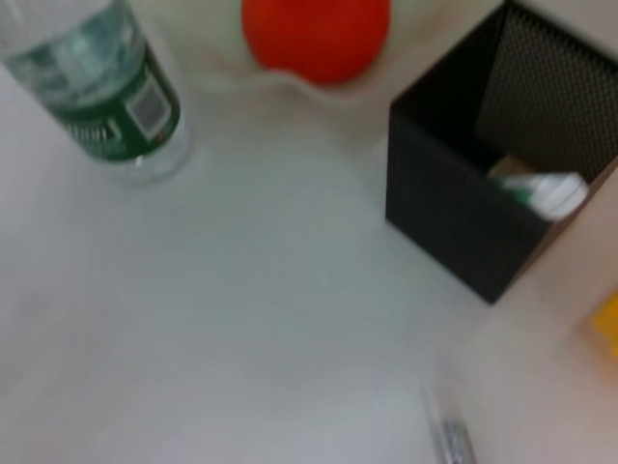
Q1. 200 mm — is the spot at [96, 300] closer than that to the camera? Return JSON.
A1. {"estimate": false}

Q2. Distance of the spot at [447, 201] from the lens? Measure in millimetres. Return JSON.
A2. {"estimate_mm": 235}

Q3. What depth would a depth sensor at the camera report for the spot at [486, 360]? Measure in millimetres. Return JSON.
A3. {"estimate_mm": 278}

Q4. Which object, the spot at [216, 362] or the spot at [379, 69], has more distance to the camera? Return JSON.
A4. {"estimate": "spot at [379, 69]"}

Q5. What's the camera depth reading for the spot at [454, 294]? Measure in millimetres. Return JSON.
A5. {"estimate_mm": 291}

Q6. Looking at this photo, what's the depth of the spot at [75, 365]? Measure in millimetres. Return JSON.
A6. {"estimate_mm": 293}

